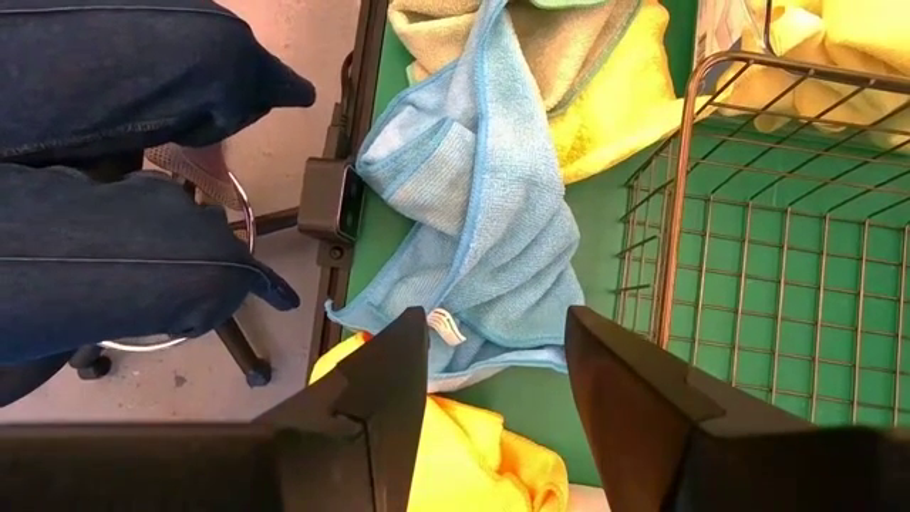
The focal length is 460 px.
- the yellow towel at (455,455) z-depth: 26.4 cm
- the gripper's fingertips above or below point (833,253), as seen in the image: Below
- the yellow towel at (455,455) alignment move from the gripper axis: Left by 0.9 cm / down by 14.5 cm
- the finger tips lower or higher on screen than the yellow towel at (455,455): Higher
